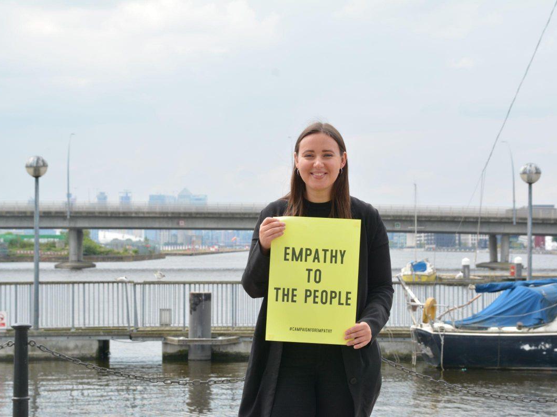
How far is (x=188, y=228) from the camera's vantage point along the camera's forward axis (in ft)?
206

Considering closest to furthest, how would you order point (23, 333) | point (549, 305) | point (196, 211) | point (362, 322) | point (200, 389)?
point (362, 322) → point (23, 333) → point (200, 389) → point (549, 305) → point (196, 211)

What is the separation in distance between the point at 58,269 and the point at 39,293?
152ft

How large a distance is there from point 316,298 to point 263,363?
39 cm

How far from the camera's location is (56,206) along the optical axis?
62.1 meters

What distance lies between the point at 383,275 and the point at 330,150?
68 centimetres

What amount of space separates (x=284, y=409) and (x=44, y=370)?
13.2 metres

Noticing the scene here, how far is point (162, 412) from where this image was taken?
11.3 metres

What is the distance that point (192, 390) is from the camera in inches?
513

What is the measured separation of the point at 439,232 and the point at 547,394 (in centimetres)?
5058

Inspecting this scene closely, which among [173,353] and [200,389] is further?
[173,353]

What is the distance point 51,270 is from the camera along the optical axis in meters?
65.2

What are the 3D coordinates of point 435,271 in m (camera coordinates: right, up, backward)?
(9.49, -3.84, -46.11)

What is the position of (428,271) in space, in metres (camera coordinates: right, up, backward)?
(8.96, -3.75, -45.37)

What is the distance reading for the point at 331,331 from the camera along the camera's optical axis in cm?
350

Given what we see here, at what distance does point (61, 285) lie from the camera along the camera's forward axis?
758 inches

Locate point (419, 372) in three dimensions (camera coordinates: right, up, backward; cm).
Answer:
(295, -342, -1586)

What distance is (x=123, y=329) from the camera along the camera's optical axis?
16953 mm

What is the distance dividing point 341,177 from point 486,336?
13.3m

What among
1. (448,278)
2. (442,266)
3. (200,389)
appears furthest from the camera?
(442,266)

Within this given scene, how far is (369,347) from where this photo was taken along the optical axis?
357 cm

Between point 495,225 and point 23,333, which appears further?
point 495,225

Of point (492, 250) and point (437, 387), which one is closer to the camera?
point (437, 387)
